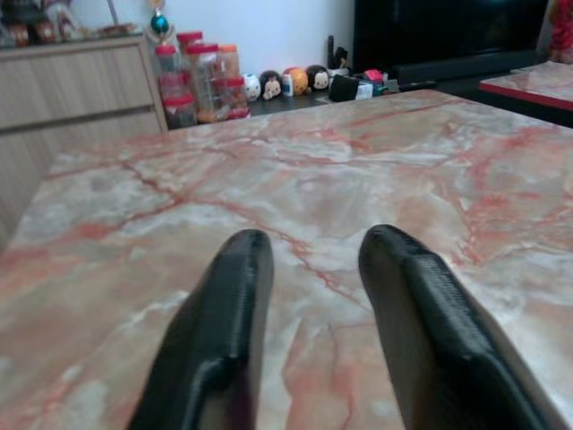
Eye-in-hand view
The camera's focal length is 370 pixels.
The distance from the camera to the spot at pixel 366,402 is 9.1 inches.
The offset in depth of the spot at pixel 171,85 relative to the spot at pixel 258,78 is -13.0 inches.
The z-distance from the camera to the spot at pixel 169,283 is 13.4 inches.
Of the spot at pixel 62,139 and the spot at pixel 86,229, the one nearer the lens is the spot at pixel 86,229.
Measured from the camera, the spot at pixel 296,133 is 27.1 inches away.
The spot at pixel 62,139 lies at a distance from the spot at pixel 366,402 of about 39.3 inches.
